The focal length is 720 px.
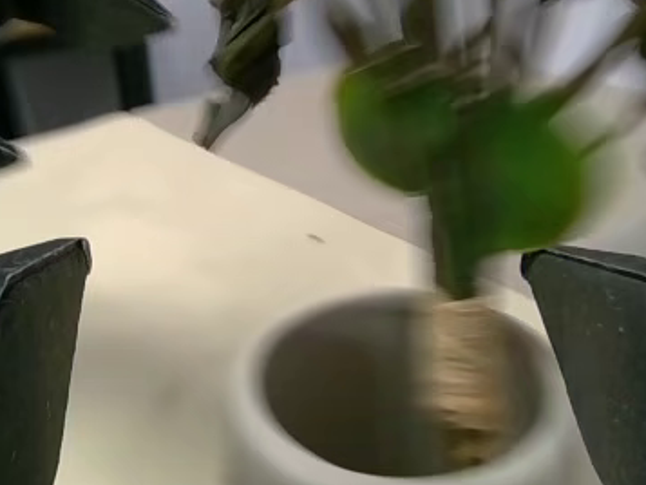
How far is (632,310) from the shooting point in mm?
84

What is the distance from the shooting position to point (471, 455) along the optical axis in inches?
5.41

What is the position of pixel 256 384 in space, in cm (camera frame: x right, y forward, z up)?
(-1.4, 14.8, -2.9)

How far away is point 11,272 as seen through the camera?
0.075m

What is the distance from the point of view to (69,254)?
0.096 meters

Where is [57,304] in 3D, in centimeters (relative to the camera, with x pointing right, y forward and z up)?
(-3.3, 8.6, -0.8)

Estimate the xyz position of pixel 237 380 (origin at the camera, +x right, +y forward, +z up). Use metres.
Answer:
(-0.018, 0.148, -0.028)

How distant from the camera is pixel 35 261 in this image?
0.081 m

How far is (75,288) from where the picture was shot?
9.6 cm

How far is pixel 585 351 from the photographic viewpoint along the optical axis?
9.5 cm

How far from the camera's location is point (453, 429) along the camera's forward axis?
0.141 metres

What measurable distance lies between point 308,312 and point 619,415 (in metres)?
0.082

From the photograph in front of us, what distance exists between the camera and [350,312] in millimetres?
160
